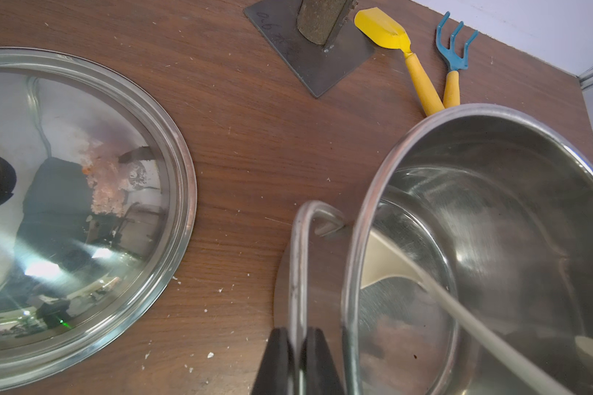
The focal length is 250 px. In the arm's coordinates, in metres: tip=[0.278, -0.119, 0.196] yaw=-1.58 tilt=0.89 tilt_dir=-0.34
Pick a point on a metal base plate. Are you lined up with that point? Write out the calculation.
Metal base plate: pixel (286, 21)
Going straight down, the gripper lands at: (295, 325)
Error right in the picture ~ 0.048 m, after correcting for the viewing angle (in raw pixels, the point is left of the landing spot)
Error up in the picture ~ 0.361 m
Picture right, in the arm's axes = (cos(yaw), sin(yaw)) = (cos(-1.58), sin(-1.58)) = (-0.009, -1.000)
Picture up, in the arm's axes = (-sin(yaw), cos(yaw)) = (1.000, -0.009)
Move = error right * picture right + error up * picture up = 0.048 * (-0.009, -1.000) + 0.361 * (1.000, -0.009) = (0.361, -0.051) m
Target = tip + move = (0.278, -0.119) + (0.361, -0.051) = (0.639, -0.170) m
Distance to move = sqrt(0.361**2 + (-0.051)**2) = 0.365 m
Lined up (within 0.02 m)? 0.365 >= 0.02, so no
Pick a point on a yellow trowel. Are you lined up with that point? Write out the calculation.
Yellow trowel: pixel (385, 30)
Going straight down, the gripper lands at: (295, 325)
Error right in the picture ~ 0.203 m
Error up in the picture ~ 0.370 m
Picture right, in the arm's axes = (cos(yaw), sin(yaw)) = (cos(-1.58), sin(-1.58)) = (-0.009, -1.000)
Picture up, in the arm's axes = (-sin(yaw), cos(yaw)) = (1.000, -0.009)
Move = error right * picture right + error up * picture up = 0.203 * (-0.009, -1.000) + 0.370 * (1.000, -0.009) = (0.368, -0.206) m
Target = tip + move = (0.278, -0.119) + (0.368, -0.206) = (0.646, -0.325) m
Distance to move = sqrt(0.368**2 + (-0.206)**2) = 0.422 m
Lined up (within 0.02 m)? 0.422 >= 0.02, so no
